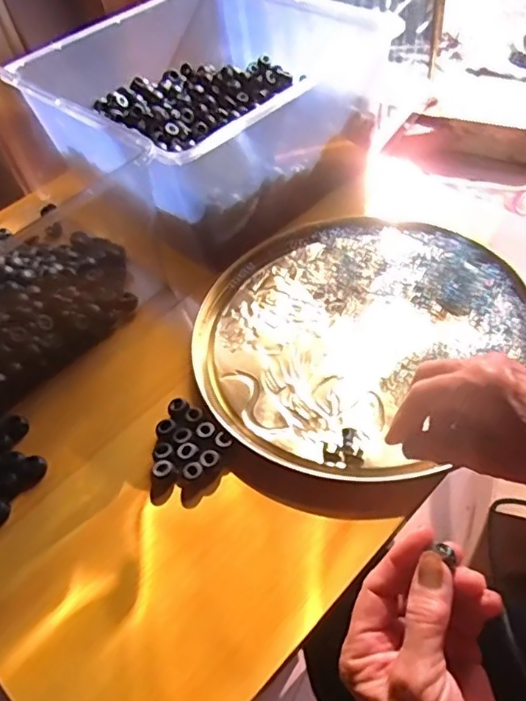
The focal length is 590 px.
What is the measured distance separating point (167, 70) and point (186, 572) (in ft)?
2.01

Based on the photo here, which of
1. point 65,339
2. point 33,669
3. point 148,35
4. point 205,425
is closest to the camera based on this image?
point 33,669

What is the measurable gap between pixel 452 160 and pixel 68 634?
147.5cm

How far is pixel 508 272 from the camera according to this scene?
0.53 meters

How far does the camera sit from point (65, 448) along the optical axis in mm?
482

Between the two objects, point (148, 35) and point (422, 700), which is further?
point (148, 35)

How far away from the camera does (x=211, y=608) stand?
37.9 cm

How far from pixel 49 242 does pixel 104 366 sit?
19.4cm

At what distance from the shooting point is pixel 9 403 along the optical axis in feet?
1.66

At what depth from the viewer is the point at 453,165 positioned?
1.54 metres

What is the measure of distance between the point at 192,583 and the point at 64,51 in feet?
1.89

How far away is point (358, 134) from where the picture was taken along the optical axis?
648 millimetres

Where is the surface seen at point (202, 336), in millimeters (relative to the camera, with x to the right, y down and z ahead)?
(-54, -12, 534)

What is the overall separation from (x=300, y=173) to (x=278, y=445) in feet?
0.97

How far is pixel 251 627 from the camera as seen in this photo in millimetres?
365

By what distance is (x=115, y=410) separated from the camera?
514 millimetres

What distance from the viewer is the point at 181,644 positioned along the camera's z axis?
36.7 cm

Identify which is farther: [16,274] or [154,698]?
[16,274]

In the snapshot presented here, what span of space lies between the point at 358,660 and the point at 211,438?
204 millimetres

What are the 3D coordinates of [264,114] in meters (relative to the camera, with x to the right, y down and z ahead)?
(0.003, -0.200, 0.513)

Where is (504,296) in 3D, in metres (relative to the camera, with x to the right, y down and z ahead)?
(0.216, -0.048, 0.515)

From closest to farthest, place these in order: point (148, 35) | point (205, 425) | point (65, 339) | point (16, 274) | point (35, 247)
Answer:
point (205, 425) < point (65, 339) < point (16, 274) < point (35, 247) < point (148, 35)

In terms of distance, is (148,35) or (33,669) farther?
(148,35)
